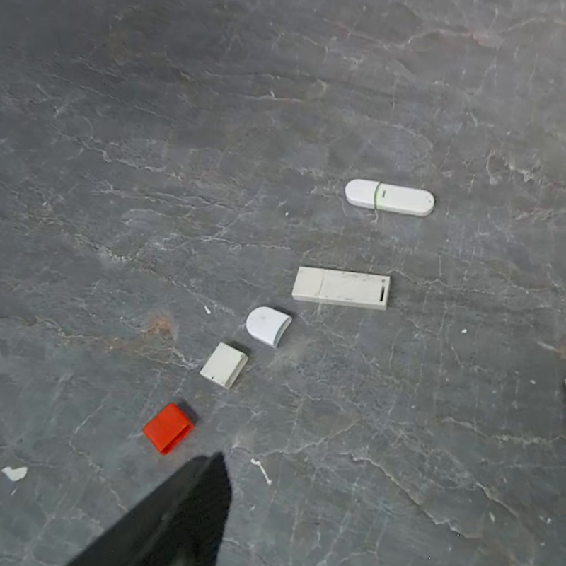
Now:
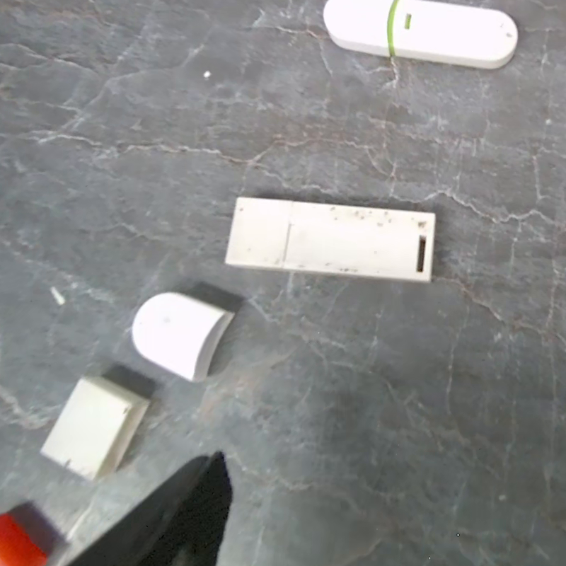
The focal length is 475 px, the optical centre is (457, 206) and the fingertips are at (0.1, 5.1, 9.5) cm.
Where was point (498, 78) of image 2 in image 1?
[425, 220]
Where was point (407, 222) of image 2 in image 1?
[377, 280]
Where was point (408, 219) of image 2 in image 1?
[377, 278]
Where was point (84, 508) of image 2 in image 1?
[213, 405]
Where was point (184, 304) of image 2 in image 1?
[271, 311]
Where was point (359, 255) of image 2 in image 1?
[353, 293]
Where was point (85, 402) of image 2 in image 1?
[222, 351]
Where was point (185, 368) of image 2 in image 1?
[270, 339]
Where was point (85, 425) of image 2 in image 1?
[222, 361]
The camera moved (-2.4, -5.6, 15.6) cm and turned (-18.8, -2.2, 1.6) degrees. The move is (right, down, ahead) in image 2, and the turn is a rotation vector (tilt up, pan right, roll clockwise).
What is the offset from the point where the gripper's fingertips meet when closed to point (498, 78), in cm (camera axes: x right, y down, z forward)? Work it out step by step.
In image 1: (425, 220)
Lens distortion: small
Corrected for the turn = (425, 220) rotated by (18.8, 2.2, -1.6) degrees = (441, 61)
Shift in x = 441 - 498 = -57 px
Pixels from centre = 441 - 457 = -16 px
Depth = (focal length × move right - pixels from centre × move ahead) / shift = (475 × (-2.4) - (-16) × 15.6) / (-57) = (-1140 - (-249.6)) / (-57) = -890.4 / (-57) = 15.6 cm
Right of the camera ≈ 1.4 cm
Down from the camera ≈ -3.9 cm
Offset = (right, down, depth) - fingertips = (1.4, -3.9, 15.6) - (0.1, 5.1, 9.5) = (1.3, -9.0, 6.1) cm
Between the fingers? no
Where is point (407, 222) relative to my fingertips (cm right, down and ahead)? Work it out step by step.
In image 1: (377, 280)
Lens distortion: small, but non-square pixels can throw off triangulation
Depth ≈ 13.1 cm
Right of the camera = (x - centre x) × depth / focal length = (407 - 457) × 13.1 / 475 = -1.4 cm
Down from the camera = (y - centre y) × depth / focal length = (222 - 206) × 13.1 / 475 = 0.4 cm
Offset = (right, down, depth) - fingertips = (-1.4, 0.4, 13.1) - (0.1, 5.1, 9.5) = (-1.5, -4.7, 3.6) cm
Between the fingers? no
